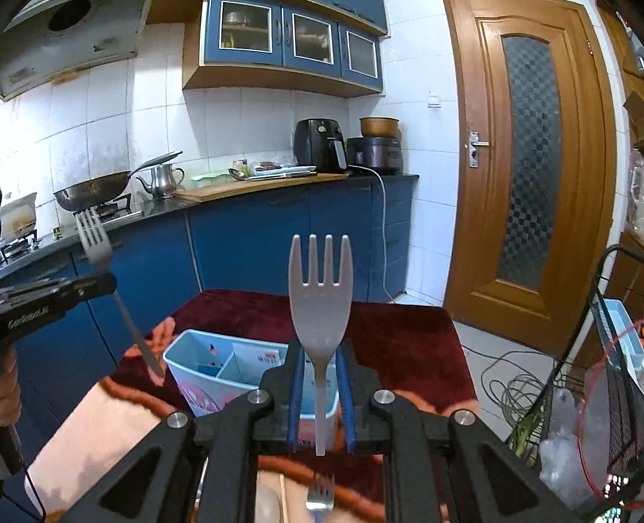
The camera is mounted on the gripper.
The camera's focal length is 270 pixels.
Prompt: Depth of the point at (292, 99) from the viewer?
Response: 133.9 cm.

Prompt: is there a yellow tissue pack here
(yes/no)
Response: No.

Prompt: From the point at (267, 486), how far is the point at (448, 158)?
Response: 151.8 cm.

Prompt: Point to a blue kitchen counter, then give the depth in centimetres.
Response: (274, 238), 94.5 cm

Prompt: what depth is the light blue divided utensil box at
Response: 30.0 cm.

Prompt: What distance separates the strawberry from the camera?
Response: I can't spot any strawberry.

